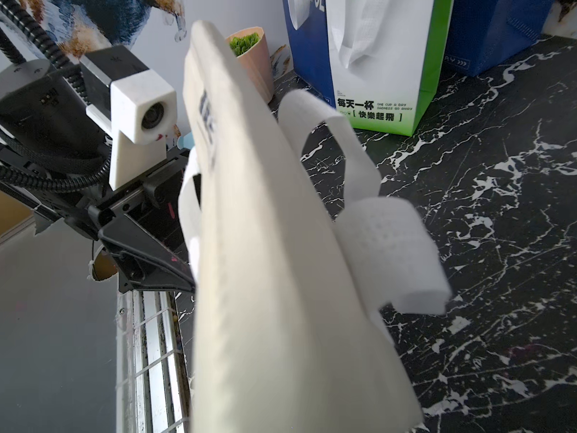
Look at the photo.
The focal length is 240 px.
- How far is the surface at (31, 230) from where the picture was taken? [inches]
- About 22.9 inches.
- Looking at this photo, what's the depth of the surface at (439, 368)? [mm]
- About 236 millimetres.
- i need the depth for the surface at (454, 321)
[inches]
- About 10.0 inches.
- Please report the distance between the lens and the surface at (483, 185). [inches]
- About 12.7 inches.
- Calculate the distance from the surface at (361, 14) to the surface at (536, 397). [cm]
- About 37.3 centimetres.
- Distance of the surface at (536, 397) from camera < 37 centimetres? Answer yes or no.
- Yes.
